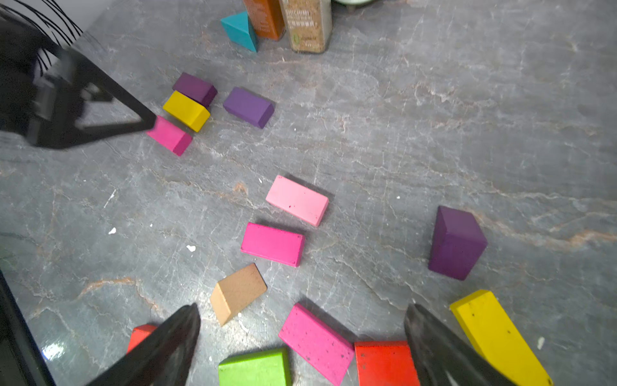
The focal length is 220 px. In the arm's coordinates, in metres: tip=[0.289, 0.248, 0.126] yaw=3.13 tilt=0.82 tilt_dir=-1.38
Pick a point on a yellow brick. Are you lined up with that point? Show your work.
Yellow brick: at (498, 337)
Spot straight below the gripper: (328, 292)
Gap right in the picture ~ 0.127 m
Gap up in the picture ~ -0.025 m
Picture right, in the arm's axes = (cos(yaw), sin(yaw)) = (cos(3.13), sin(3.13)) = (-1.000, 0.012)
Picture up, in the arm's axes = (-sin(yaw), cos(yaw)) = (-0.012, -1.000)
Move = gap right * picture right + gap up * picture up = 0.127 * (-1.000, 0.012) + (-0.025) * (-0.012, -1.000) = (-0.127, 0.027) m
Goal = tip + move = (0.289, 0.248) + (-0.127, 0.027) = (0.162, 0.275) m
Length of the move = sqrt((-0.127)**2 + 0.027**2) = 0.130 m
Lined up (within 0.02 m)? 0.130 >= 0.02, so no
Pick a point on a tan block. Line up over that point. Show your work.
Tan block: at (239, 293)
Spot straight below the gripper: (328, 292)
Gap right in the picture ~ -0.080 m
Gap up in the picture ~ -0.001 m
Picture right, in the arm's axes = (cos(yaw), sin(yaw)) = (cos(3.13), sin(3.13)) = (-1.000, 0.012)
Picture up, in the arm's axes = (-sin(yaw), cos(yaw)) = (-0.012, -1.000)
Move = gap right * picture right + gap up * picture up = -0.080 * (-1.000, 0.012) + (-0.001) * (-0.012, -1.000) = (0.080, 0.000) m
Goal = tip + move = (0.289, 0.248) + (0.080, 0.000) = (0.369, 0.248) m
Length of the move = sqrt(0.080**2 + 0.000**2) = 0.080 m
Already lined up (within 0.02 m)? 0.080 >= 0.02, so no
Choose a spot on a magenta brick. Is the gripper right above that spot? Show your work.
Magenta brick: at (316, 342)
Spot straight below the gripper: (328, 292)
Gap right in the picture ~ -0.010 m
Gap up in the picture ~ -0.035 m
Picture right, in the arm's axes = (cos(yaw), sin(yaw)) = (cos(3.13), sin(3.13)) = (-1.000, 0.012)
Picture up, in the arm's axes = (-sin(yaw), cos(yaw)) = (-0.012, -1.000)
Move = gap right * picture right + gap up * picture up = -0.010 * (-1.000, 0.012) + (-0.035) * (-0.012, -1.000) = (0.010, 0.035) m
Goal = tip + move = (0.289, 0.248) + (0.010, 0.035) = (0.299, 0.283) m
Length of the move = sqrt(0.010**2 + 0.035**2) = 0.036 m
Lined up (within 0.02 m)? 0.036 >= 0.02, so no
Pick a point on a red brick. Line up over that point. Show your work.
Red brick: at (383, 363)
Spot straight below the gripper: (328, 292)
Gap right in the picture ~ 0.044 m
Gap up in the picture ~ -0.044 m
Picture right, in the arm's axes = (cos(yaw), sin(yaw)) = (cos(3.13), sin(3.13)) = (-1.000, 0.012)
Picture up, in the arm's axes = (-sin(yaw), cos(yaw)) = (-0.012, -1.000)
Move = gap right * picture right + gap up * picture up = 0.044 * (-1.000, 0.012) + (-0.044) * (-0.012, -1.000) = (-0.043, 0.045) m
Goal = tip + move = (0.289, 0.248) + (-0.043, 0.045) = (0.246, 0.293) m
Length of the move = sqrt((-0.043)**2 + 0.045**2) = 0.062 m
Already lined up (within 0.02 m)? 0.062 >= 0.02, so no
